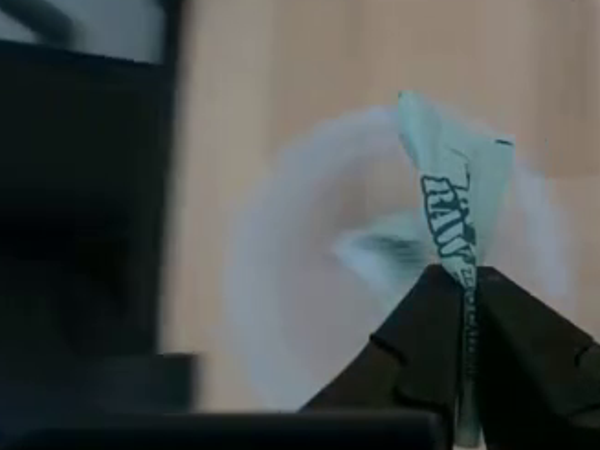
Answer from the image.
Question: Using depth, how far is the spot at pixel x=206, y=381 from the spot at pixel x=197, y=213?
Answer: It's about 7.2 centimetres.

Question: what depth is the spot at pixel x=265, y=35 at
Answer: It's 27.3 centimetres away.

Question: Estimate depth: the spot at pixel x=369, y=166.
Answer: Estimated at 24.2 centimetres.

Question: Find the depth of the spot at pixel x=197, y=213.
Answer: Approximately 27.6 centimetres.

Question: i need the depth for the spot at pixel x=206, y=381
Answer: Looks like 26.2 centimetres.

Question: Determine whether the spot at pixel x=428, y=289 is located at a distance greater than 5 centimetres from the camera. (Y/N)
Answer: Y

